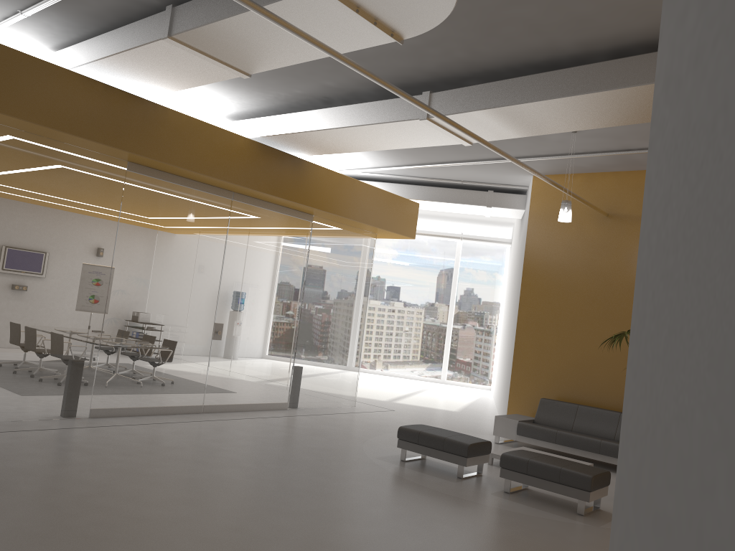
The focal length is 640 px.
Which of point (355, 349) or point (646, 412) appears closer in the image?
point (646, 412)

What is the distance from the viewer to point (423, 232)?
55.2 ft

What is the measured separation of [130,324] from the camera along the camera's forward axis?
8.32 meters

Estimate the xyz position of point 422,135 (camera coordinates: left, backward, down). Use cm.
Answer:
(-68, -794, -175)

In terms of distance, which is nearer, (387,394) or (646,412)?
(646,412)

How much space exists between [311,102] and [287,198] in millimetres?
1591

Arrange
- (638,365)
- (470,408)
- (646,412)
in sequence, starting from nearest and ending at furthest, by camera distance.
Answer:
1. (646,412)
2. (638,365)
3. (470,408)

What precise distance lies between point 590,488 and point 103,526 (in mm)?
4421

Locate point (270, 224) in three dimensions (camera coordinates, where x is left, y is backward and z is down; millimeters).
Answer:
(1530, -10087, -802)

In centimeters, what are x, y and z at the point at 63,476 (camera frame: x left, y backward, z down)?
(262, -548, 173)

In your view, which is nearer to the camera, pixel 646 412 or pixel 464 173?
pixel 646 412

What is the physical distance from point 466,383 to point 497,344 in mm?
1594

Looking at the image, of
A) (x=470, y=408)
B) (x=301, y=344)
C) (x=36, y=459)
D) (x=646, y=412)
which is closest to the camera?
(x=646, y=412)

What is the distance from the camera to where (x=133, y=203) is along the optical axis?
8270 mm

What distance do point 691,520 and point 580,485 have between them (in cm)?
465

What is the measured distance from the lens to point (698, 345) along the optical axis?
6.88 ft

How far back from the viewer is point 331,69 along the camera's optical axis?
7.46 meters

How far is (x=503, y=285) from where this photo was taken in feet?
60.5

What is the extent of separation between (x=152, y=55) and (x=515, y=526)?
5.84m

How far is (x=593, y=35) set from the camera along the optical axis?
5840 millimetres

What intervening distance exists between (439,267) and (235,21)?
14.3 meters

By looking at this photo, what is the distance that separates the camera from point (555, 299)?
10581 millimetres

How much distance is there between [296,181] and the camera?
9779mm
